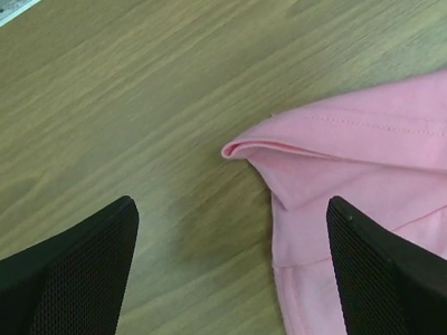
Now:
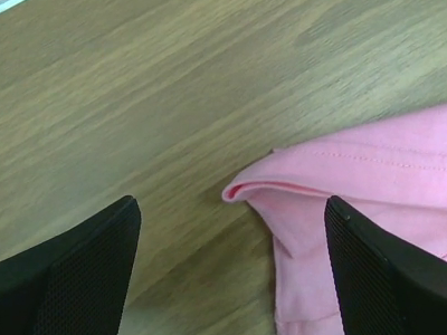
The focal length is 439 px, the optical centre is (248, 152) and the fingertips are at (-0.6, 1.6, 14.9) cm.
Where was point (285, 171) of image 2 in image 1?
[277, 132]
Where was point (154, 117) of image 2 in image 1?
[165, 86]
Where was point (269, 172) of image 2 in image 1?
[263, 133]
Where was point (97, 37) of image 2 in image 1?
[114, 19]
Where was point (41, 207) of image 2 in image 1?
[75, 165]
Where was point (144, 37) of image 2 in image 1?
[153, 17]
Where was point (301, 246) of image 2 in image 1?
[293, 199]
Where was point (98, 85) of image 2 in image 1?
[117, 61]
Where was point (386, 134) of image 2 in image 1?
[372, 100]
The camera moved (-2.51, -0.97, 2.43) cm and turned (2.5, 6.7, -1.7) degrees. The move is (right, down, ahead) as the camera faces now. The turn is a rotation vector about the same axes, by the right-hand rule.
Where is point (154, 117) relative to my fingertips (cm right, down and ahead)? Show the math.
In image 1: (165, 86)
Lens distortion: small
Corrected for the turn = (165, 86) rotated by (-2.5, -6.7, 1.7) degrees = (113, 101)
Disparity in x = 113 − 154 = -41 px
Pixels from centre = 113 − 248 = -135 px
Depth = (focal length × move right − pixels from centre × move ahead) ÷ disparity = (439 × (-2.51) − (-135) × 2.43) ÷ (-41) = (-1101.89 − (-328.05)) ÷ (-41) = -773.84 ÷ (-41) = 18.9 cm
Right of the camera = (x − centre x) × depth ÷ focal length = (154 − 248) × 18.9 ÷ 439 = -4.0 cm
Down from the camera = (y − centre y) × depth ÷ focal length = (117 − 152) × 18.9 ÷ 439 = -1.5 cm
Offset = (right, down, depth) − fingertips = (-4.0, -1.5, 18.9) − (-0.6, 1.6, 14.9) = (-3.4, -3.1, 4.0) cm
Would the fingertips close on that exact spot? no
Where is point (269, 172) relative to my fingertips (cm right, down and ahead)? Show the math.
In image 1: (263, 133)
Lens distortion: small
Corrected for the turn = (263, 133) rotated by (-2.5, -6.7, 1.7) degrees = (212, 152)
Disparity in x = 212 − 269 = -57 px
Pixels from centre = 212 − 248 = -36 px
Depth = (focal length × move right − pixels from centre × move ahead) ÷ disparity = (439 × (-2.51) − (-36) × 2.43) ÷ (-57) = (-1101.89 − (-87.48)) ÷ (-57) = -1014.41 ÷ (-57) = 17.8 cm
Right of the camera = (x − centre x) × depth ÷ focal length = (269 − 248) × 17.8 ÷ 439 = 0.9 cm
Down from the camera = (y − centre y) × depth ÷ focal length = (172 − 152) × 17.8 ÷ 439 = 0.8 cm
Offset = (right, down, depth) − fingertips = (0.9, 0.8, 17.8) − (-0.6, 1.6, 14.9) = (1.5, -0.8, 2.9) cm
Would the fingertips close on that exact spot? no
